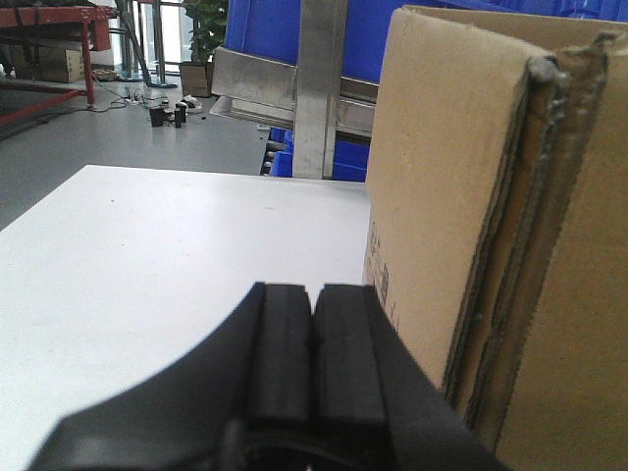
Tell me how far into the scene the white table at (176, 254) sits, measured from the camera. 52.2 centimetres.
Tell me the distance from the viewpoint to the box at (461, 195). 14.3 centimetres.
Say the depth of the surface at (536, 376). 12.9 centimetres.
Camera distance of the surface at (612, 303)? 12.1 centimetres.
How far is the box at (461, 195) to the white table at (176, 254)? 42.4 centimetres.
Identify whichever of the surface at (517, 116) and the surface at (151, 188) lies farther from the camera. The surface at (151, 188).
